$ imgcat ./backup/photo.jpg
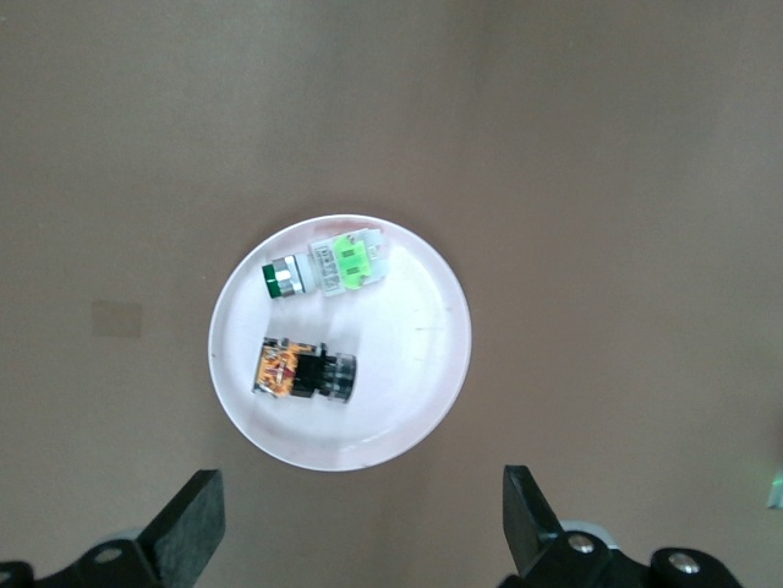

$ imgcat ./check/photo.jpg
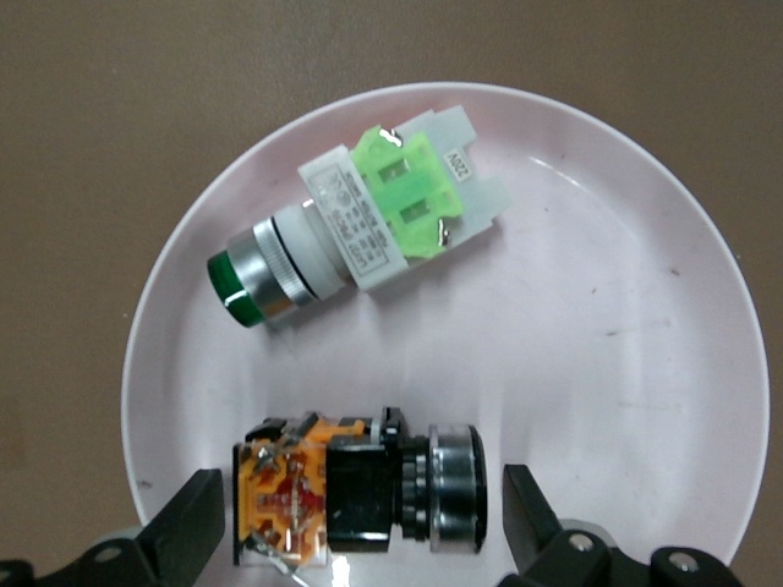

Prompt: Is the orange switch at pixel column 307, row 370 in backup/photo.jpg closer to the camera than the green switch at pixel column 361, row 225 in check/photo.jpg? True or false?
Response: False

